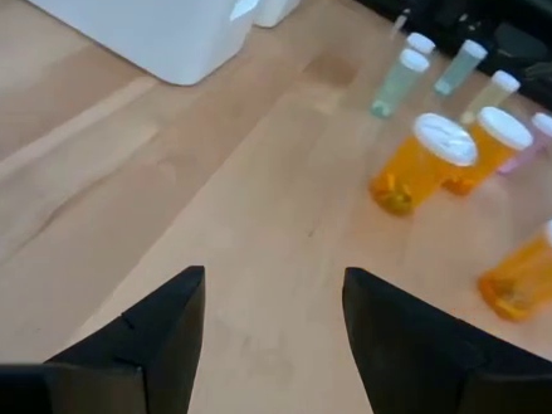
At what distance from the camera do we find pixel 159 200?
0.756 ft

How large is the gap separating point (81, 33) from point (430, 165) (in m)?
0.278

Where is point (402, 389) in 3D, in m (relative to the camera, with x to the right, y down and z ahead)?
(0.023, 0.034, 0.076)

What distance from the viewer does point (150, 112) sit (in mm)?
278

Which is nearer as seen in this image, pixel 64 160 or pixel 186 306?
pixel 186 306

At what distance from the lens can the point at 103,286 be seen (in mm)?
183

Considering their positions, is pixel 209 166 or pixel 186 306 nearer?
pixel 186 306

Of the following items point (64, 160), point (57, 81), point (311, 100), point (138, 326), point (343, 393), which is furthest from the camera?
point (311, 100)

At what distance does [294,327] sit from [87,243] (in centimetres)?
11.4

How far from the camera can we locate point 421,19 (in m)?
0.632

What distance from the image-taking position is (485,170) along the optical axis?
354 mm

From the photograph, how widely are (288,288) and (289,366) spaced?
0.044 m

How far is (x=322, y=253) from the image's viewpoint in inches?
10.09

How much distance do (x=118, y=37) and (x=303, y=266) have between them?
0.215 m

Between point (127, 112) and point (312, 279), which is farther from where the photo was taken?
point (127, 112)

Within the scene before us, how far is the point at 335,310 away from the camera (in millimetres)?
231

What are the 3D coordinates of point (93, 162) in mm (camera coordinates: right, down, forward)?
(-106, -26, 228)

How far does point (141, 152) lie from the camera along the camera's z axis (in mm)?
249

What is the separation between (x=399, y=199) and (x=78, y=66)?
25.1 centimetres

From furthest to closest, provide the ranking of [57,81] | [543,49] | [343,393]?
[543,49]
[57,81]
[343,393]

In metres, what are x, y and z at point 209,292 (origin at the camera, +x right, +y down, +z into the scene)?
(-0.034, 0.044, 0.204)

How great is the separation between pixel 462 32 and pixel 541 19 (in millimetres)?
397

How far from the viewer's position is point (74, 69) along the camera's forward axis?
275mm
